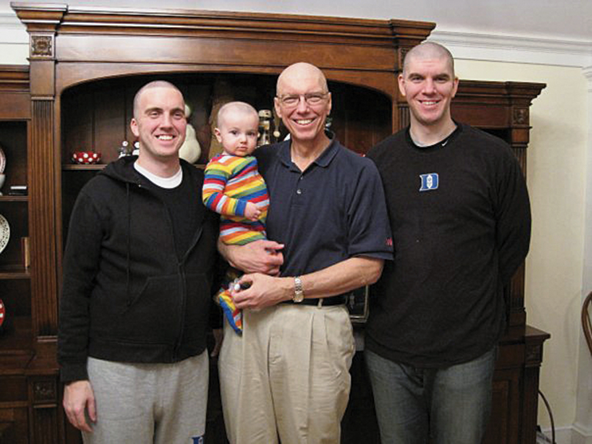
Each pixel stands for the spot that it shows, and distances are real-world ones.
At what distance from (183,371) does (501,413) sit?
167 cm

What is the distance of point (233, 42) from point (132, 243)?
1.05 meters

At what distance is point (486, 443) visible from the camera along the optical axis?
2.52m

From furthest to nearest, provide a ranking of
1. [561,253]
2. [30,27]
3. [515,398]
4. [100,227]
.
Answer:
[561,253] > [515,398] > [30,27] > [100,227]

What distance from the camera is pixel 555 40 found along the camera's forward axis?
113 inches

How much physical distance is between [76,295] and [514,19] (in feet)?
7.85

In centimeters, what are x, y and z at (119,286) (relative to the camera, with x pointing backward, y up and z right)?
(-150, -18, -50)

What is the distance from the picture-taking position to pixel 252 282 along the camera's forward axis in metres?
1.55

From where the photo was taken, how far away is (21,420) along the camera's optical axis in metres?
2.07

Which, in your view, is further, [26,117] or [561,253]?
[561,253]

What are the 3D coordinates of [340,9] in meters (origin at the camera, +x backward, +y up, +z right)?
(-2.50, 1.00, 0.21)

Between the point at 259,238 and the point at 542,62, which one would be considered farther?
the point at 542,62

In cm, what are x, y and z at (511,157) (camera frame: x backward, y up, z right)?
(-168, 20, 68)

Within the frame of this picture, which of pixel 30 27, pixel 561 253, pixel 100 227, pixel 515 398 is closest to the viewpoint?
pixel 100 227

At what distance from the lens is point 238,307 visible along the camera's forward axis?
1.56 meters

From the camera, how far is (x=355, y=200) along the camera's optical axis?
157 centimetres

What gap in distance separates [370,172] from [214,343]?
1052 mm

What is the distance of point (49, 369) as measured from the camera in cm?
201

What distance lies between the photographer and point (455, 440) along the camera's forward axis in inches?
66.8

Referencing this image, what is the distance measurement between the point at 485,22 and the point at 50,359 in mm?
2532

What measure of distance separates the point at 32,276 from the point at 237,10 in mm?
1462

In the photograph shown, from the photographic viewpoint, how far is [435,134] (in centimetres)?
168

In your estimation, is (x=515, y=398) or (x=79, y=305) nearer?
(x=79, y=305)
